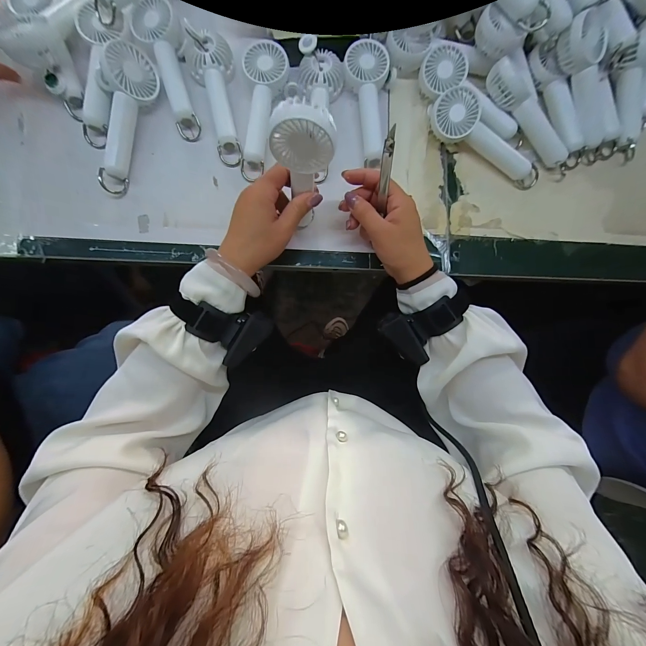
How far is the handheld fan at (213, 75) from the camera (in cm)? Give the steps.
Opposite edges: (185, 17), (238, 166)
Real size ≈ 19.5 cm
Apparent size = √((238 − 185)² + (166 − 17)²) = 158 px
Focal length ≈ 280 px
Depth = focal length × real size ÷ apparent size = 280 × 19.5 ÷ 158 = 34.6 cm
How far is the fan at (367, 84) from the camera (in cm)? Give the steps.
Opposite edges: (366, 38), (366, 167)
Real size ≈ 16.7 cm
Apparent size = 167 − 38 = 129 px
Depth = focal length × real size ÷ apparent size = 280 × 16.7 ÷ 129 = 36.2 cm
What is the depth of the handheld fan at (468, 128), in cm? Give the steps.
Opposite edges: (449, 88), (526, 188)
Real size ≈ 16.2 cm
Apparent size = √((526 − 449)² + (188 − 88)²) = 126 px
Depth = focal length × real size ÷ apparent size = 280 × 16.2 ÷ 126 = 36.0 cm
